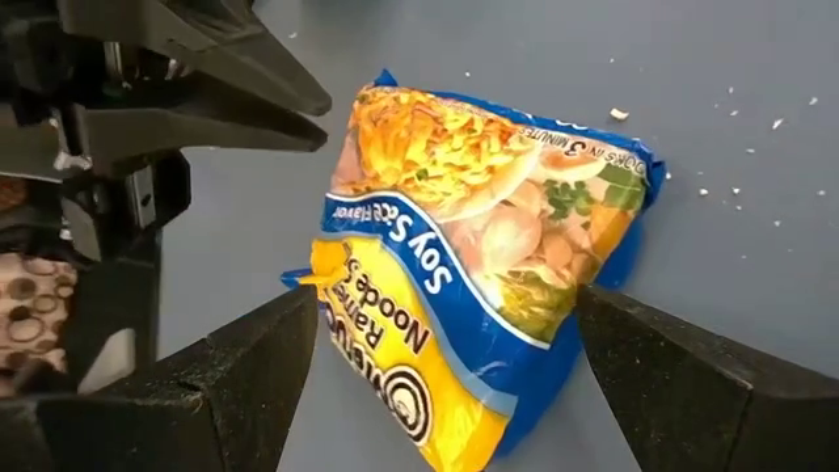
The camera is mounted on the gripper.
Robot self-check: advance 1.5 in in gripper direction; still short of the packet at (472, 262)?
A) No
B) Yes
A
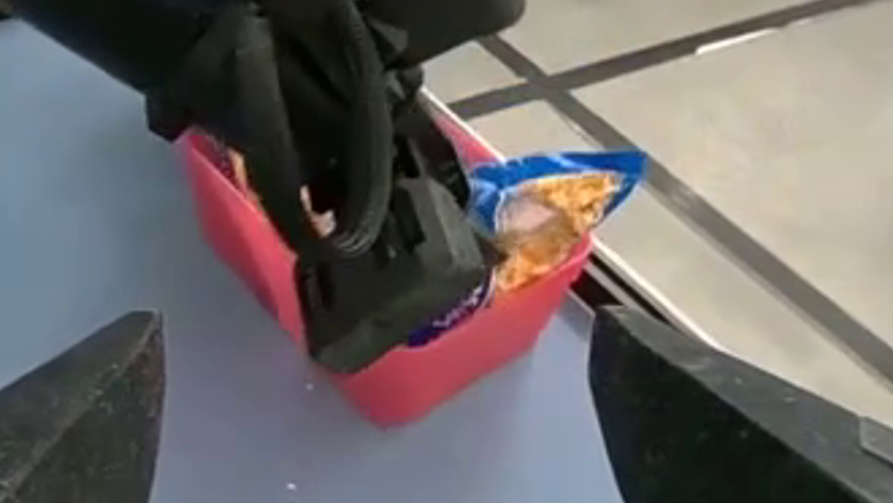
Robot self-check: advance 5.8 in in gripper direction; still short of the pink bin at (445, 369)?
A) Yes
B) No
A
